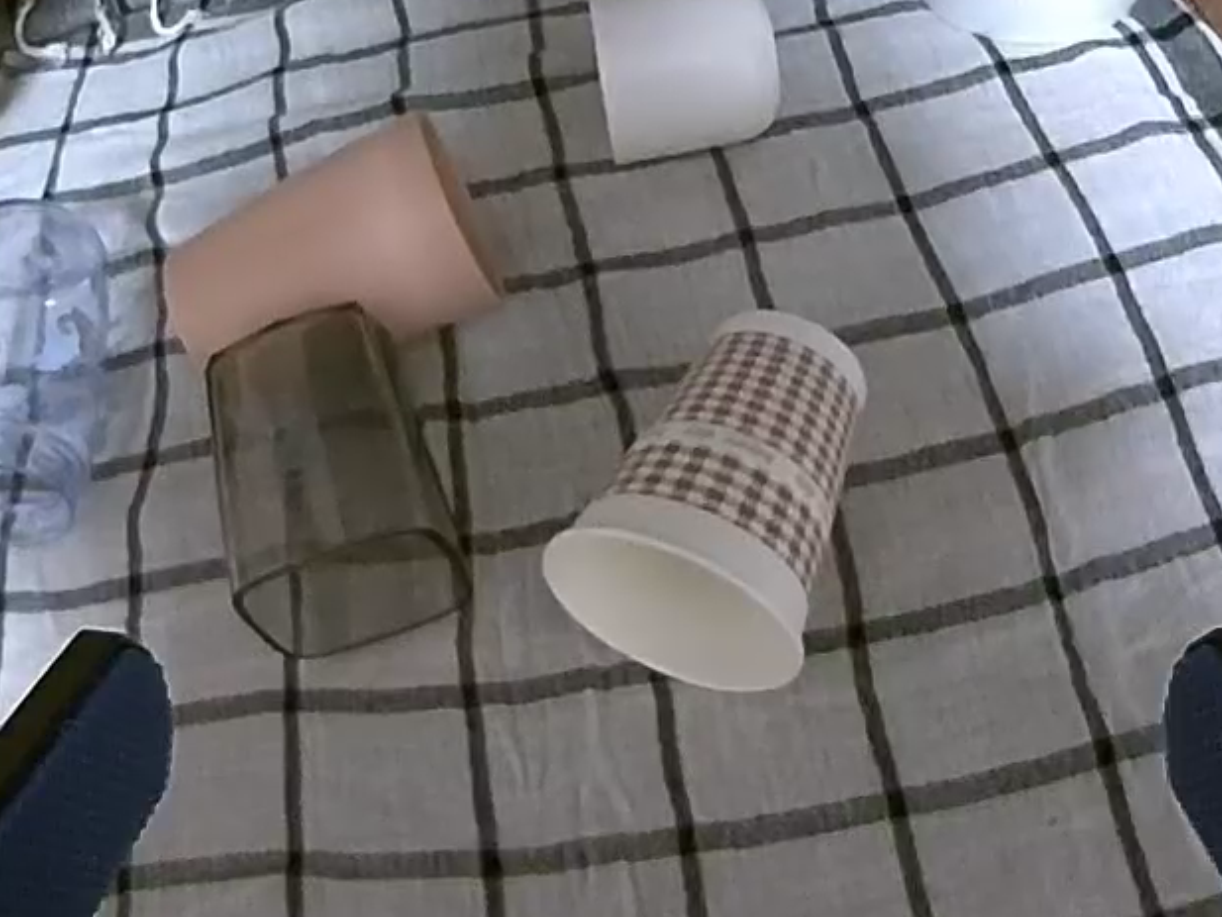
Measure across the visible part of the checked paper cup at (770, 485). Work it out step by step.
True size ≈ 10.8 cm
Endpoints: (632, 658), (861, 372)
Size in the image = sqrt((861 - 632)^2 + (658 - 372)^2) = 366 px
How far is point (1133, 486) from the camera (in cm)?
36.0
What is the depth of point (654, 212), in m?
0.464
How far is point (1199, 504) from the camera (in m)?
0.351
